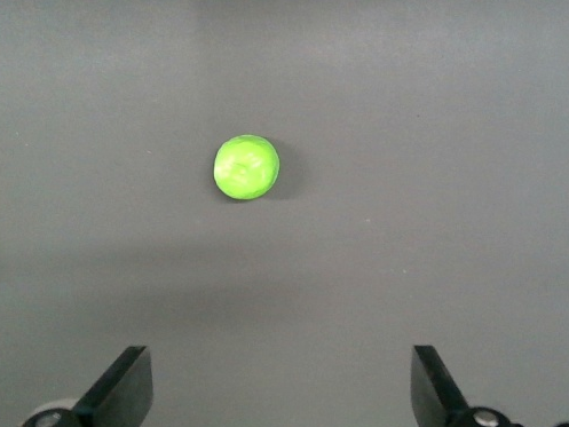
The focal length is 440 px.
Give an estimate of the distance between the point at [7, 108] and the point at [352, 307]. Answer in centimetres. ~50.6 cm
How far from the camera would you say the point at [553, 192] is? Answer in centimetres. ~55.7 cm
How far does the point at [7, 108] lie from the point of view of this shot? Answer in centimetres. ~55.3 cm
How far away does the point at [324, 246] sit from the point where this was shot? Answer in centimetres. ~58.2 cm
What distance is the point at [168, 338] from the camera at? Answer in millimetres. ~618 mm
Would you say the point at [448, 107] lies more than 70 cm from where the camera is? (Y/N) N
